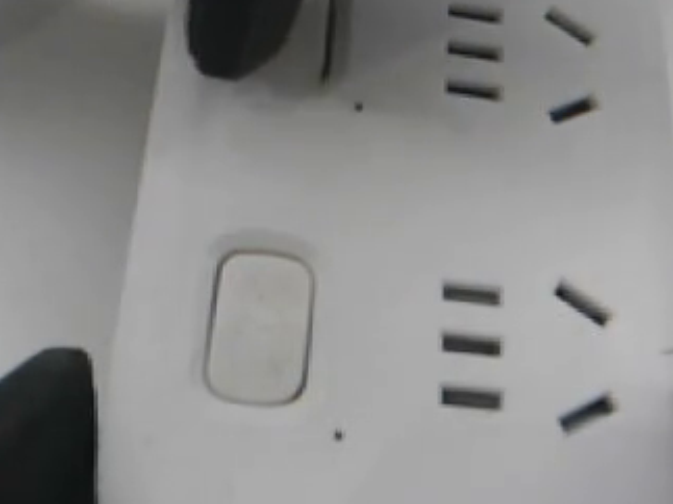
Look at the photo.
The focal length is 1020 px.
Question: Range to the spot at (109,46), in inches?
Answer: around 6.3 inches

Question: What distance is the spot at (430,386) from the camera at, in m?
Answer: around 0.118 metres

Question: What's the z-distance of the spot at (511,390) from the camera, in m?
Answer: around 0.119 metres

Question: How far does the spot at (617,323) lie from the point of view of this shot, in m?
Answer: around 0.125 metres

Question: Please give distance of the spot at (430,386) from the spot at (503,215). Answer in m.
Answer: around 0.024 metres

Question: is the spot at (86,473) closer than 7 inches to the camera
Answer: yes

